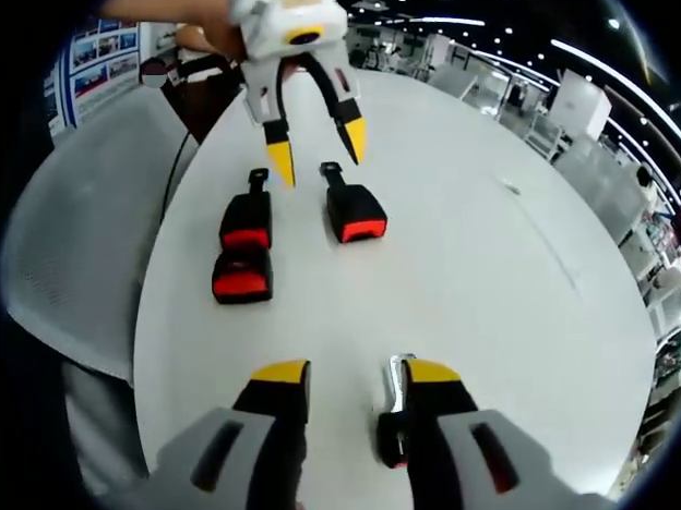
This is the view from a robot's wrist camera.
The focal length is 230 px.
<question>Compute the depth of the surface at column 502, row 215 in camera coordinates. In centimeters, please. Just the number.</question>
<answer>29.6</answer>
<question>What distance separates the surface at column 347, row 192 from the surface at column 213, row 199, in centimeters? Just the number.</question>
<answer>17.6</answer>
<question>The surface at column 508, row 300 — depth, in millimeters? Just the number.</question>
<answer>203</answer>
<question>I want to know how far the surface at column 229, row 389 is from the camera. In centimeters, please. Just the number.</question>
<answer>13.9</answer>
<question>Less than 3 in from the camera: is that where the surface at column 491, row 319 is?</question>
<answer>no</answer>
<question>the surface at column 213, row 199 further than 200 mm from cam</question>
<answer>yes</answer>
